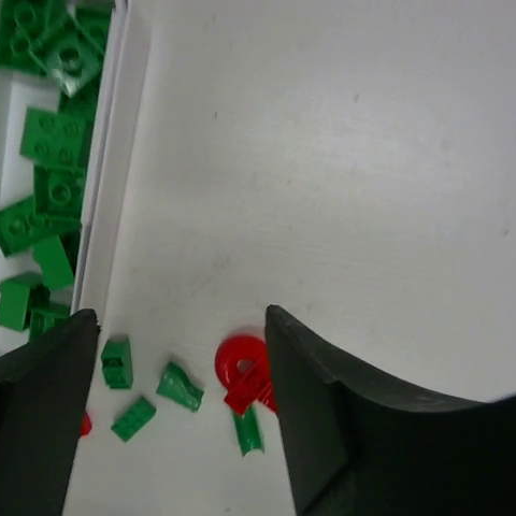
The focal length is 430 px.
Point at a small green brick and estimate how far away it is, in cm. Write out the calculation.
Pixel: (23, 290)
Edge pixels: (22, 273), (22, 330)
Apparent size = 330 − 273 = 57 px
Physical size ≈ 3.8 cm
Distance = focal length × physical size ÷ apparent size = 430 × 3.8 ÷ 57 = 28.7 cm
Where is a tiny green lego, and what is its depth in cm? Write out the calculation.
Pixel: (127, 425)
Edge pixels: (117, 434), (150, 403)
Apparent size = √((150 − 117)² + (434 − 403)²) = 45 px
Physical size ≈ 3.3 cm
Distance = focal length × physical size ÷ apparent size = 430 × 3.3 ÷ 45 = 31.5 cm
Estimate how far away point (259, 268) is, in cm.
28.5
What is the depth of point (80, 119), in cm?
25.5
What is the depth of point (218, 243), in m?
0.286
